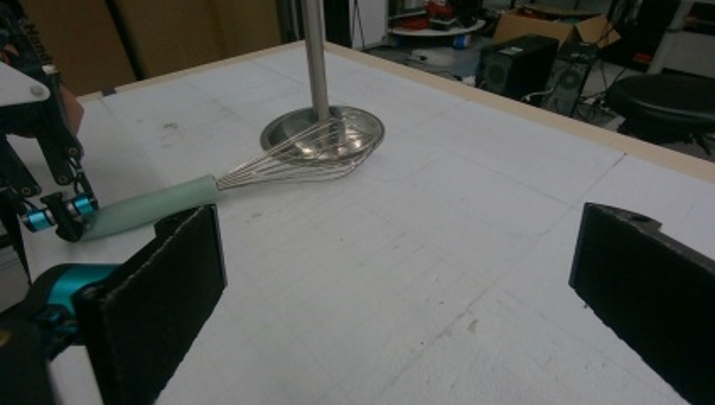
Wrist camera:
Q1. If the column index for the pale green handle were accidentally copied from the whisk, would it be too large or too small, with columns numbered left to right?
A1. too large

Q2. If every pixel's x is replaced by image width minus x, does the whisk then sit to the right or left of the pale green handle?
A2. left

